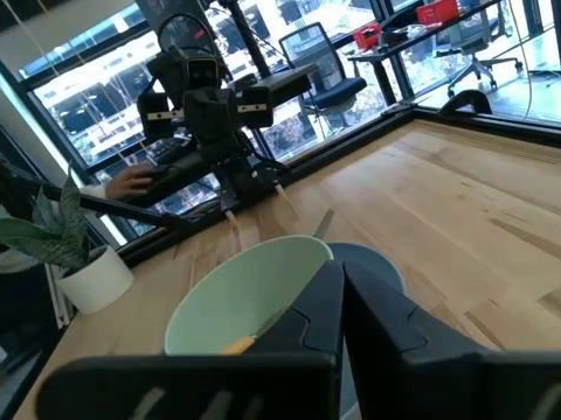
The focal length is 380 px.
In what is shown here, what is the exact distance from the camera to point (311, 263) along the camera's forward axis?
1.124ft

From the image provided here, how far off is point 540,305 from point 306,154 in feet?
1.935

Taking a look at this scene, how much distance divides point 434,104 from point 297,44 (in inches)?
112.42

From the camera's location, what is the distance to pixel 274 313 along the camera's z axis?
0.375 m

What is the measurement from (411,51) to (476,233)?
3.470m

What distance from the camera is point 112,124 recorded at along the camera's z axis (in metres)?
3.437

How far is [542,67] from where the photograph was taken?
10.083ft

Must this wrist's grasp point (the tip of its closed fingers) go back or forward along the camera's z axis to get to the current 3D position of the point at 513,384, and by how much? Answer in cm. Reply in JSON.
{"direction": "back", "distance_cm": 7.4}

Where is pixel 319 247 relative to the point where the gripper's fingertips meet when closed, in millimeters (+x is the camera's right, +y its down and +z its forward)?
(16, 14, 222)

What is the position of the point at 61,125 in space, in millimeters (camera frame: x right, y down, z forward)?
(-1884, -732, 3399)

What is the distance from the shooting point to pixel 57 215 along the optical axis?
637mm

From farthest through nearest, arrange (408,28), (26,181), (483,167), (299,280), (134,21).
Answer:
(134,21) → (408,28) → (26,181) → (483,167) → (299,280)

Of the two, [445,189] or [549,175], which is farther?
[445,189]

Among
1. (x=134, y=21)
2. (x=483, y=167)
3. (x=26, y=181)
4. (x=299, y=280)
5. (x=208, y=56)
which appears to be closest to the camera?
(x=299, y=280)

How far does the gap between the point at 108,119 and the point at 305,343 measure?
12.374ft

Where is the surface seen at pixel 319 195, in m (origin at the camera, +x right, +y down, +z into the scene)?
(0.068, -0.025, 0.646)

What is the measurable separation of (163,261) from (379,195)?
41.3cm

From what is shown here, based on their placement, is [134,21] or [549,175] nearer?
[549,175]

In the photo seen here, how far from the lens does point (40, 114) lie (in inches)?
131.68

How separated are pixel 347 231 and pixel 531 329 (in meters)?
0.260

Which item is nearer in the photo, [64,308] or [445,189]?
[445,189]

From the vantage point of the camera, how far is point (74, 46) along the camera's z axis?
322.7cm

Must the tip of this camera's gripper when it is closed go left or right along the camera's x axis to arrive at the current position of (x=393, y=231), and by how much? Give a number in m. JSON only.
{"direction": "right", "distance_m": 0.116}

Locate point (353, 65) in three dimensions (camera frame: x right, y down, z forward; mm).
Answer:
(651, -1276, 3312)

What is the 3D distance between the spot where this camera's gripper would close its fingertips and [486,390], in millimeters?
74

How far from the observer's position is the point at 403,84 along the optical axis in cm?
342.8

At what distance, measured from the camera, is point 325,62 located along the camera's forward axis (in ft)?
11.012
